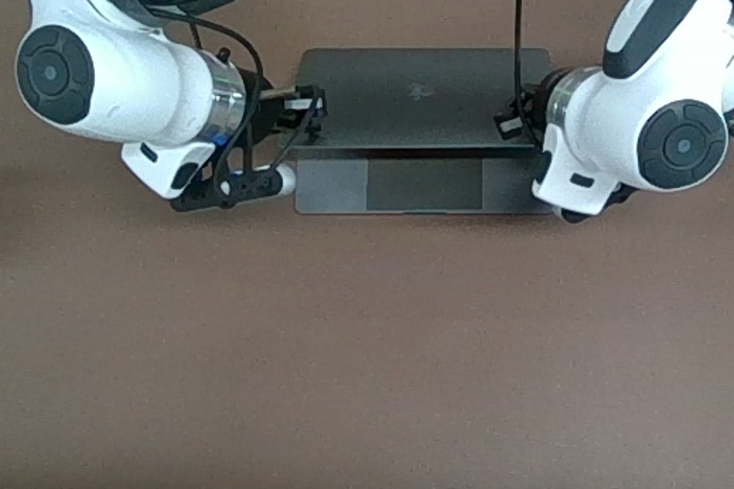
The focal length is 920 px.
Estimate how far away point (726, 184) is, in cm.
110.6
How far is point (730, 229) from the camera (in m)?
1.09
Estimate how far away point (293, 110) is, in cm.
87.7
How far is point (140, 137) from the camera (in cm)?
71.4
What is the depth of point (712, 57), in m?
0.68
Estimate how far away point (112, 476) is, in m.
0.99
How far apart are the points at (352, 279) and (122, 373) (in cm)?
27.5
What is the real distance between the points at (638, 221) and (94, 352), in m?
0.64
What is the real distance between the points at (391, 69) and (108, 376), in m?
0.47
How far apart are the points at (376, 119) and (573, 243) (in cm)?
27.4
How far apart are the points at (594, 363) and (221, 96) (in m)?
0.52
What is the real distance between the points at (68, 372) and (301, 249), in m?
0.29
